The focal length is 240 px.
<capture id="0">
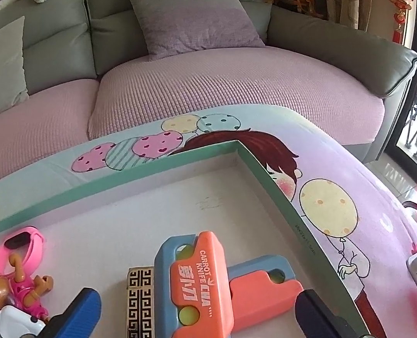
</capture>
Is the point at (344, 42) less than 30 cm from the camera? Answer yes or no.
No

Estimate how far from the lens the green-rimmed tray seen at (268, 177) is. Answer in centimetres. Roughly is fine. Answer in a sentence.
I'd estimate 19 cm.

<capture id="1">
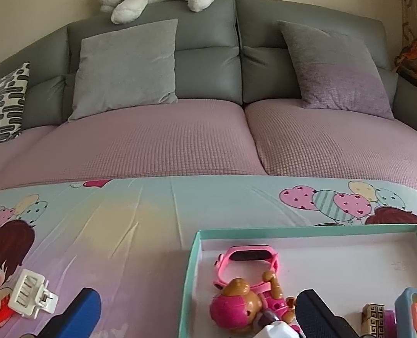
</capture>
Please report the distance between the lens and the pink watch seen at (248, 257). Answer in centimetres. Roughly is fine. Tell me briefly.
Roughly 22 cm.

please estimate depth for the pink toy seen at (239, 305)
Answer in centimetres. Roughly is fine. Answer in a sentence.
The camera is 15 cm from the pink toy seen at (239, 305).

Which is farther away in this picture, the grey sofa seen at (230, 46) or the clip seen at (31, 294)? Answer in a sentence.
The grey sofa is farther.

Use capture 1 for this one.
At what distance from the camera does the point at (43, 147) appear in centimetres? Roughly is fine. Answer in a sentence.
It's roughly 59 cm from the lens.

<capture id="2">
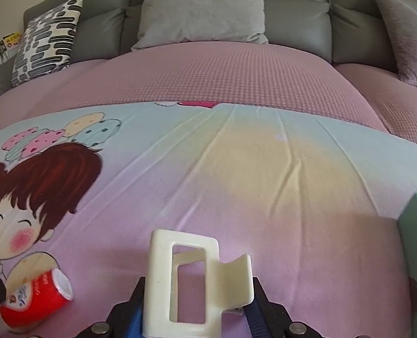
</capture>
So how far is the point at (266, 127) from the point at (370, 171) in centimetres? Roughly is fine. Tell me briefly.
~11 cm

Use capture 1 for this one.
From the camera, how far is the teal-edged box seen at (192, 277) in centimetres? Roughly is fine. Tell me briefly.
About 19 cm.

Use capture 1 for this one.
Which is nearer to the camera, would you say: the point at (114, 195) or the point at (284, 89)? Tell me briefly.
the point at (114, 195)

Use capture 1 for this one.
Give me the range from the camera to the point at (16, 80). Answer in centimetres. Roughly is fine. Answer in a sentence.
The depth is 78 cm.

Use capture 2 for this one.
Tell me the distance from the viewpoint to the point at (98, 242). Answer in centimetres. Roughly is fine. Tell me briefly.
14 cm, roughly.

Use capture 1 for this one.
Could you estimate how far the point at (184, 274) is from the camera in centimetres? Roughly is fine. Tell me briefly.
Approximately 22 cm.

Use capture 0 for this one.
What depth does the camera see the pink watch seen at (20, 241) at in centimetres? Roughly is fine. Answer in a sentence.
Its depth is about 17 cm.

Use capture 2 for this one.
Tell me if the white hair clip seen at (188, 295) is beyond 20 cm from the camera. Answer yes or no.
No

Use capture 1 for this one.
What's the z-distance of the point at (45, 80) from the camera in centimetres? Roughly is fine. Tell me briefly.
About 91 cm from the camera.

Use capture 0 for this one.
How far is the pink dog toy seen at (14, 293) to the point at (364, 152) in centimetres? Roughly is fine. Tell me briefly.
Straight line: 88 cm.

